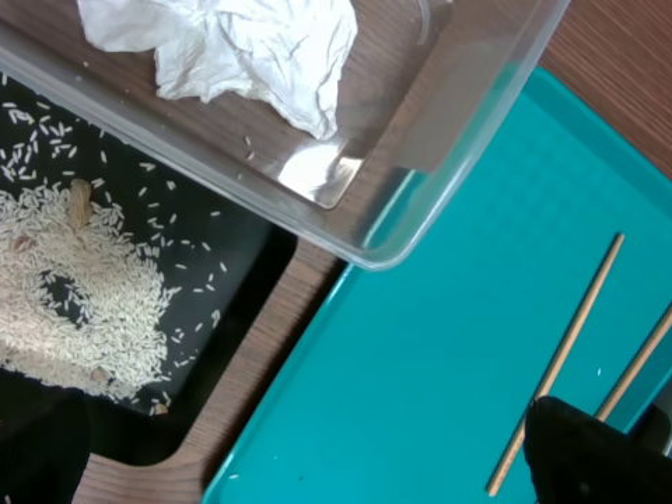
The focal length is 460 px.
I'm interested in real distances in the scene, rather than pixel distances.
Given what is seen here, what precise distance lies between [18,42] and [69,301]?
0.493 ft

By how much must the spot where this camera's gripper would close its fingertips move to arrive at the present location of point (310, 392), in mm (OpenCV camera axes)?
(-13, 69, 236)

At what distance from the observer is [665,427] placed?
0.404 meters

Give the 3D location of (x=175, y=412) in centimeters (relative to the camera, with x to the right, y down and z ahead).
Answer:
(-11.2, 11.2, 31.0)

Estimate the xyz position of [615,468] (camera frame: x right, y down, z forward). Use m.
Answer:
(0.043, 0.033, 0.071)

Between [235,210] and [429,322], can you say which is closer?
[235,210]

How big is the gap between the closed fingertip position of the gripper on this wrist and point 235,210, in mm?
212

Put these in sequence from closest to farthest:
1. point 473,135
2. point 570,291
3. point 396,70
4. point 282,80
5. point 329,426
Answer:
1. point 473,135
2. point 282,80
3. point 396,70
4. point 329,426
5. point 570,291

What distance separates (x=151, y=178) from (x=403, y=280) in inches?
7.21

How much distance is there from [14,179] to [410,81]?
0.251 metres

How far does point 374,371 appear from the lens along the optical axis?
1.119ft

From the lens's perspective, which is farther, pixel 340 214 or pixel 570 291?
pixel 570 291

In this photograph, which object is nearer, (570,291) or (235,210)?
(235,210)

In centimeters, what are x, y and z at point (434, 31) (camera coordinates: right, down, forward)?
(6.4, -14.4, 30.1)

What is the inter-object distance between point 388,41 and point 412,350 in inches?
8.54

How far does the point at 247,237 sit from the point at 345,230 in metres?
0.066

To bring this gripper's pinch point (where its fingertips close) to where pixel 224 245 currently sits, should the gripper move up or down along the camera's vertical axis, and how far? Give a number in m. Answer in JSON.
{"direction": "up", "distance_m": 0.038}

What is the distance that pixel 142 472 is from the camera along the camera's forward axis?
0.314 m

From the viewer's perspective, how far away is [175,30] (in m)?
0.243

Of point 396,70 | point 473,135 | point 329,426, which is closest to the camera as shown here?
point 473,135

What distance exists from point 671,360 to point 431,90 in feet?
1.039

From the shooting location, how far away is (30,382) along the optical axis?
0.278 meters

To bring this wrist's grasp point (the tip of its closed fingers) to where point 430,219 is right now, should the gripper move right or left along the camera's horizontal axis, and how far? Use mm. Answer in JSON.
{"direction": "right", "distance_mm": 51}

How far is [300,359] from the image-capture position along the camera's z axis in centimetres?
32.1

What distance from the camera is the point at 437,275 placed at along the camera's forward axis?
33.6 centimetres

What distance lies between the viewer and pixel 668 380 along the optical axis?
41.2 cm

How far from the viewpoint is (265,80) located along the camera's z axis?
0.878 feet
